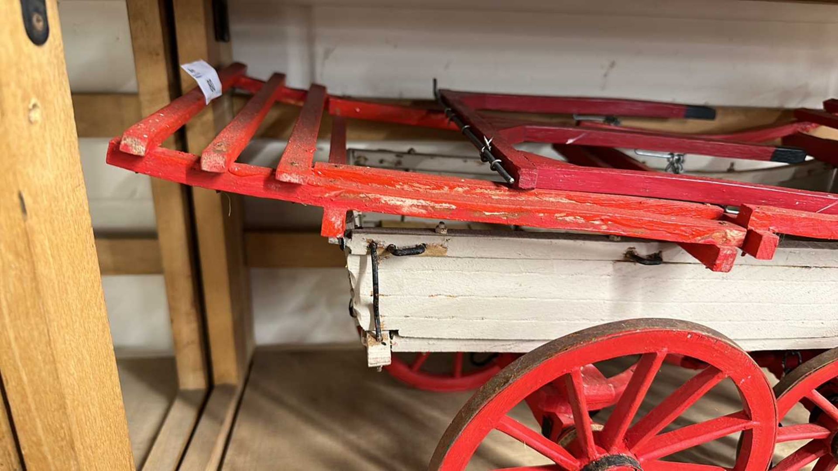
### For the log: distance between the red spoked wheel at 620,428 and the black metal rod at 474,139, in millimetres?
156 mm

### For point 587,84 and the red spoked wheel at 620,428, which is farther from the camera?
point 587,84

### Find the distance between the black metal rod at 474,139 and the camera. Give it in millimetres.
340 mm

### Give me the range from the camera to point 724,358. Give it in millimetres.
308 mm

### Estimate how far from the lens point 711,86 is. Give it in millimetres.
507 mm

